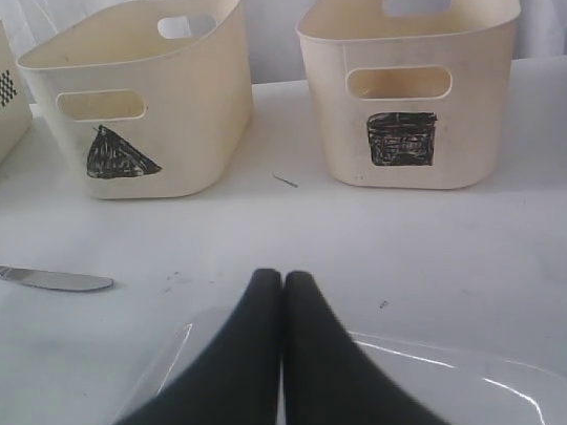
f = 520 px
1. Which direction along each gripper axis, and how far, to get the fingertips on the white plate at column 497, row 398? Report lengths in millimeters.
It's 129 mm right, 162 mm down and 141 mm forward in the gripper's frame.
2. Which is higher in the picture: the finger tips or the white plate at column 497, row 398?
In the picture, the finger tips appear higher than the white plate at column 497, row 398.
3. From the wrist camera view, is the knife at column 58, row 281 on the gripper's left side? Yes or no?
Yes
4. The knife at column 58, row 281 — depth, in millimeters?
The knife at column 58, row 281 sits about 474 mm away.
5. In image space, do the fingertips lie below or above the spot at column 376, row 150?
The fingertips appear below the spot at column 376, row 150 in the shot.
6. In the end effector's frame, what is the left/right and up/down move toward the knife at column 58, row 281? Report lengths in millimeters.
The in-plane displacement from the gripper axis to the knife at column 58, row 281 amounts to 200 mm left and 187 mm down.
